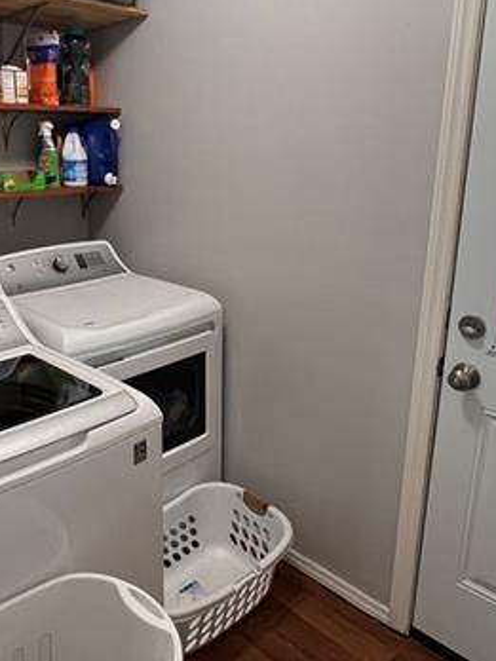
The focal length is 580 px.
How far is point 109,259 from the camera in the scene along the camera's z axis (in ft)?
7.36

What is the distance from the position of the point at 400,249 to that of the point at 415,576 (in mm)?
966

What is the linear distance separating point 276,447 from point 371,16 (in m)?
1.37

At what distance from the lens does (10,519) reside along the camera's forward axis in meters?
1.07

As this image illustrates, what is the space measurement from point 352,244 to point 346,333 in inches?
10.7

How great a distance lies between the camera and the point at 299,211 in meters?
1.83

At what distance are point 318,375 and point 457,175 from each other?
72cm

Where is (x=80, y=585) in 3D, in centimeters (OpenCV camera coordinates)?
(-34, 51, 115)

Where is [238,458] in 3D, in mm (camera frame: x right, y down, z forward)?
(-59, 474, 2237)

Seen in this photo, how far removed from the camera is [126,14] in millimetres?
1975

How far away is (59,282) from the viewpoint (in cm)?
203

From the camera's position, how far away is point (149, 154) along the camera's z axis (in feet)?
7.13

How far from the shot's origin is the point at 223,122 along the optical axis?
1923 mm

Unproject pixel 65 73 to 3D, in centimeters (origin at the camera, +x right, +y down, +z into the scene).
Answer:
(-73, -102, 213)

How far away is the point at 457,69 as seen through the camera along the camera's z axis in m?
1.47

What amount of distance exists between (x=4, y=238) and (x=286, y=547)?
61.2 inches

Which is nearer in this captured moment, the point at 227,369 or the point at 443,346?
the point at 443,346

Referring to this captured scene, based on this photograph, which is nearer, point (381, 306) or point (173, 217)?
point (381, 306)

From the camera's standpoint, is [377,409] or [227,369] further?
[227,369]

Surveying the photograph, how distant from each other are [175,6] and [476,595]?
2.05m

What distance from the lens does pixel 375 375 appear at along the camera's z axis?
180 centimetres
